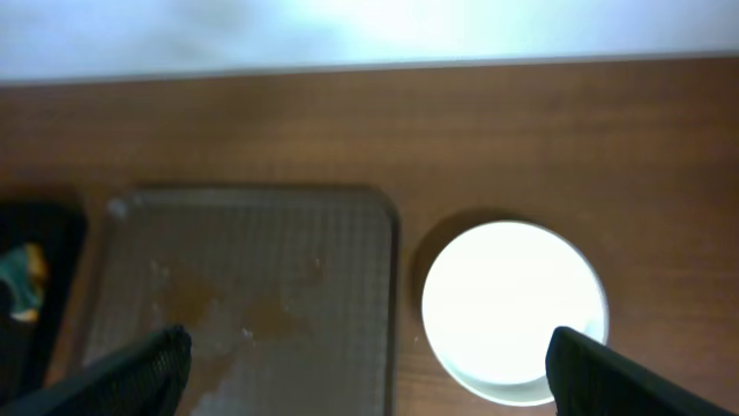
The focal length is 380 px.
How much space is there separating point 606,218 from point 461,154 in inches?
7.40

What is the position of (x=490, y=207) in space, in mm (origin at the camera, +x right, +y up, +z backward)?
(154, -1, -464)

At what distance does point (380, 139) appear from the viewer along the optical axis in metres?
0.514

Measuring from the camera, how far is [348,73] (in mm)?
555

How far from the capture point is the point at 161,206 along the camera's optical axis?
1.722ft

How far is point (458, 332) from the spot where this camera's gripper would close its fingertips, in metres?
0.354

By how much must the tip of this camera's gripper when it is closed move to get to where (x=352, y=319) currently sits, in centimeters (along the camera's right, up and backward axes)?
(-1.6, -9.9, -34.8)

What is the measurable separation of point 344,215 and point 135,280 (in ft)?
0.960

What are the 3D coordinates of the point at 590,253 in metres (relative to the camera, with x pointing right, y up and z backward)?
(0.260, -0.055, -0.432)

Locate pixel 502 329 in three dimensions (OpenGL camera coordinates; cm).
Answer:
(15.1, -13.6, -41.2)

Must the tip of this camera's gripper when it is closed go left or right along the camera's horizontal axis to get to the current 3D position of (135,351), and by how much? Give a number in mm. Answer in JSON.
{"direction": "left", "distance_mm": 47}

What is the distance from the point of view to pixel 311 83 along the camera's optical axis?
55.8 cm

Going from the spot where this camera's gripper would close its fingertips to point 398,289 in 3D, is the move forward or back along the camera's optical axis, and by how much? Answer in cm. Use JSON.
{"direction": "forward", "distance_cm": 35.3}

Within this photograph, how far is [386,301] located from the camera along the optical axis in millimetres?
445

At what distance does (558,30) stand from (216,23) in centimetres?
43.7

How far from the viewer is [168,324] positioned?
0.470m

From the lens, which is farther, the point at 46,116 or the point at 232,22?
the point at 46,116

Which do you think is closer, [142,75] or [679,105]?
[679,105]

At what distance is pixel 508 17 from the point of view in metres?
0.450

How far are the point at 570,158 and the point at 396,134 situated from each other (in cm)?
22.4

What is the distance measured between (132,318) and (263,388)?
20.1 centimetres

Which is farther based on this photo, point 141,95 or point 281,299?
point 141,95

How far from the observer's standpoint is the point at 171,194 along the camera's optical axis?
52.5cm

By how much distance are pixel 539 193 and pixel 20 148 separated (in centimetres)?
78.5

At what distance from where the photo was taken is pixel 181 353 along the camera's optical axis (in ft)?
0.305
